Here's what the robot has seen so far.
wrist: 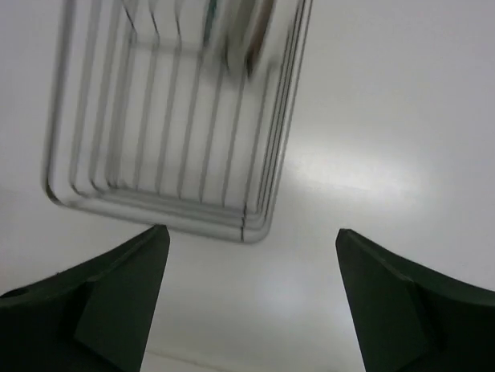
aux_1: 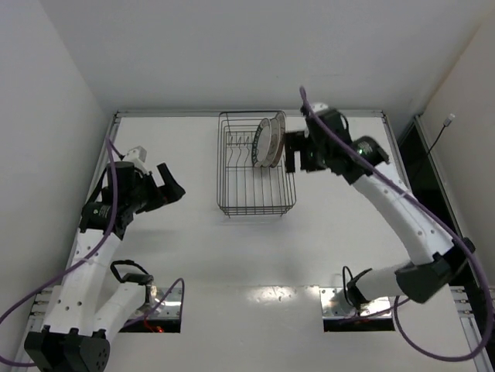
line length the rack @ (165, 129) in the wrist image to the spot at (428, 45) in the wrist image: 14 in
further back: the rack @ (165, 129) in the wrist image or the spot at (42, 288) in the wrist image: the rack @ (165, 129) in the wrist image
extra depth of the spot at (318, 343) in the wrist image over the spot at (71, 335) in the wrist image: 14 in
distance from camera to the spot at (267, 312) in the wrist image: 17 in
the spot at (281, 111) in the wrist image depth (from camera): 16 in
